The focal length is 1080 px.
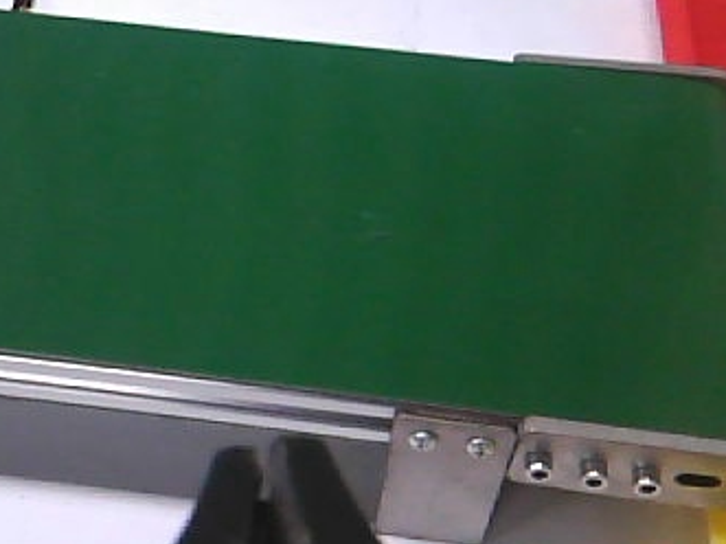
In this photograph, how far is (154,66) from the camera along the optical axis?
37.2cm

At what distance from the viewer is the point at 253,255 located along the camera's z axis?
0.324m

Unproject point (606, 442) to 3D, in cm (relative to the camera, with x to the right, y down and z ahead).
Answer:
(6.3, 4.4, 29.2)

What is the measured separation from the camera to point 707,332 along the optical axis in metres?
0.320

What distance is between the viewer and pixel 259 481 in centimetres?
10.2

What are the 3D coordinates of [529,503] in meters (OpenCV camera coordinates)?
(0.053, 0.074, 0.356)

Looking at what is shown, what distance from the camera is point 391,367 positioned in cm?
30.2

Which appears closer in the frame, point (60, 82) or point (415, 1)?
point (60, 82)

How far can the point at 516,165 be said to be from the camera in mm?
356

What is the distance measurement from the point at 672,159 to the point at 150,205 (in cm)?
17.0

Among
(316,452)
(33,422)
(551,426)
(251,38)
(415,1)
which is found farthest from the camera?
(415,1)

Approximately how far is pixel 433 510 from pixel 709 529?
0.078 m

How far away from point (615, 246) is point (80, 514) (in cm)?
18.7

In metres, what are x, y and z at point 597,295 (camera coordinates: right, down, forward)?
(0.068, 0.007, 0.325)

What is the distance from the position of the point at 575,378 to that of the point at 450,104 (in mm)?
113

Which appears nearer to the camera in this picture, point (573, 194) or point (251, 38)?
point (573, 194)

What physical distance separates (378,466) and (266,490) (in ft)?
0.710

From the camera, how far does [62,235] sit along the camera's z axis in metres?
0.321

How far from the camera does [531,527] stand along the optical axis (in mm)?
351

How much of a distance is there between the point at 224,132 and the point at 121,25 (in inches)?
2.63

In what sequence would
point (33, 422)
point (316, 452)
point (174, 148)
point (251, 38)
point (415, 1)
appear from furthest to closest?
point (415, 1) → point (251, 38) → point (174, 148) → point (33, 422) → point (316, 452)

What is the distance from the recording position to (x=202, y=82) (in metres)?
0.369

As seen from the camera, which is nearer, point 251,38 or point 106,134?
point 106,134
